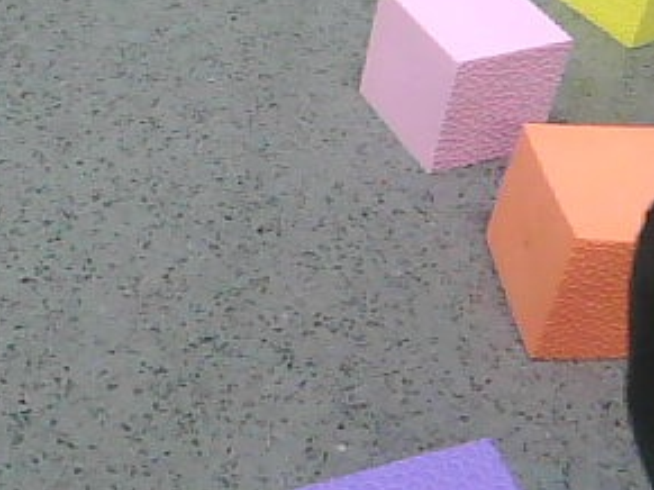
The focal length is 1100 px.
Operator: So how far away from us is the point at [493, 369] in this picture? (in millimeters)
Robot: The camera is 393 mm from the point at [493, 369].
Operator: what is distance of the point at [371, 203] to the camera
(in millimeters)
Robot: Looks like 445 mm.
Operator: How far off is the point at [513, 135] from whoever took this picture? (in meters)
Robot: Roughly 0.471 m.
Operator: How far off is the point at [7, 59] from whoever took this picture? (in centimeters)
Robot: Somewhere near 47.9 cm.
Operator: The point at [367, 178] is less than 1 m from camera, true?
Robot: Yes.
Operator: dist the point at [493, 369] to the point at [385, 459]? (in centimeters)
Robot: Just about 5.7 cm.
